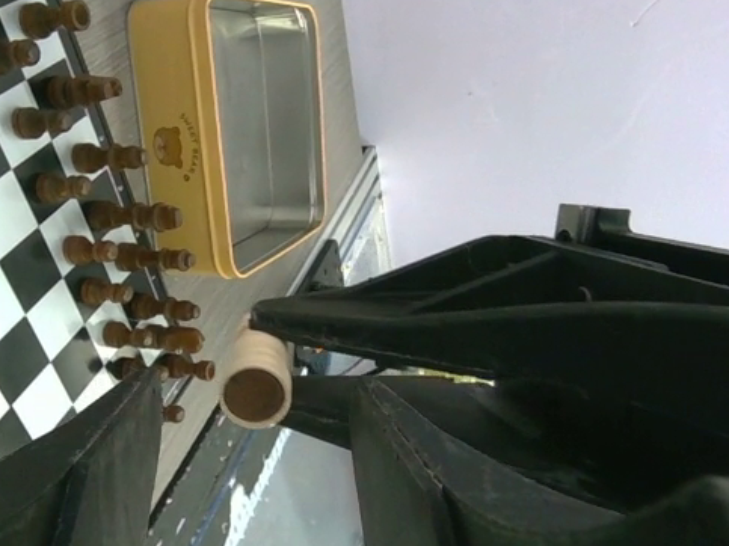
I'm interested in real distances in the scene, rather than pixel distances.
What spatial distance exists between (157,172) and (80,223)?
0.089m

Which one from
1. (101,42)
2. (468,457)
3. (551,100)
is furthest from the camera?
(551,100)

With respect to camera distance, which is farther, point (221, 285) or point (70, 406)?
point (221, 285)

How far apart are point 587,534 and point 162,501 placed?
465 mm

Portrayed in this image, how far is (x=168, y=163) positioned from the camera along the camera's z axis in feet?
1.344

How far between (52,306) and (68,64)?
0.127m

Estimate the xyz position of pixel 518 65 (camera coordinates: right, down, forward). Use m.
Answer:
(0.175, -0.241, 0.804)

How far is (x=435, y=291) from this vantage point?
0.587 feet

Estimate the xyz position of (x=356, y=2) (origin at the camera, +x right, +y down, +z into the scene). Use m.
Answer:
(-0.012, -0.321, 0.791)

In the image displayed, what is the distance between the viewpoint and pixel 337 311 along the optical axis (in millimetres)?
159

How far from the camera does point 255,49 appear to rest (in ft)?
1.793

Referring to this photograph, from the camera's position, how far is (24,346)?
300 mm

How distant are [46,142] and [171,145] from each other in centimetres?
10.4

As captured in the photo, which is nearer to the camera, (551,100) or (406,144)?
(551,100)

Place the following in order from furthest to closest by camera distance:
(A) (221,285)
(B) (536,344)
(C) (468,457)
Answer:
1. (A) (221,285)
2. (B) (536,344)
3. (C) (468,457)

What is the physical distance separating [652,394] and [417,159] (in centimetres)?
79.8

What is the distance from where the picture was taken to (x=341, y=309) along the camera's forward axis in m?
0.160

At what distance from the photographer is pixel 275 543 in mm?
652

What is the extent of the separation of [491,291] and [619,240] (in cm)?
4.0

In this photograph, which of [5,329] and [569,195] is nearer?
[5,329]

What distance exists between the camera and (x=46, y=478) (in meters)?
0.075

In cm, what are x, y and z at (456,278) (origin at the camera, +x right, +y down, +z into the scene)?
(2.4, 0.2, 18.2)

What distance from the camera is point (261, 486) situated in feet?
2.007
